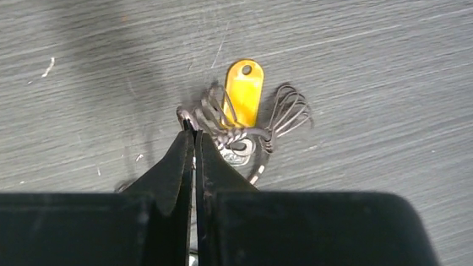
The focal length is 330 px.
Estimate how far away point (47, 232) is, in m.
0.032
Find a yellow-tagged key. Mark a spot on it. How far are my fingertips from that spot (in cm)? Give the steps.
Where the fingertips would meet: at (194, 138), depth ≈ 14.9 cm
Yellow-tagged key: at (243, 86), depth ≈ 19.6 cm
Ahead = object depth − fingertip depth = 19.6 − 14.9 = 4.7 cm
Right of the fingertips ≈ 2.8 cm
Down from the fingertips ≈ -2.5 cm
Distance = √(ahead² + right² + down²) = √(4.7² + 2.8² + (-2.5)²) = 6.0 cm
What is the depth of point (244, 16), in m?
0.186
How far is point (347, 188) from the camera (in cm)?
24.4
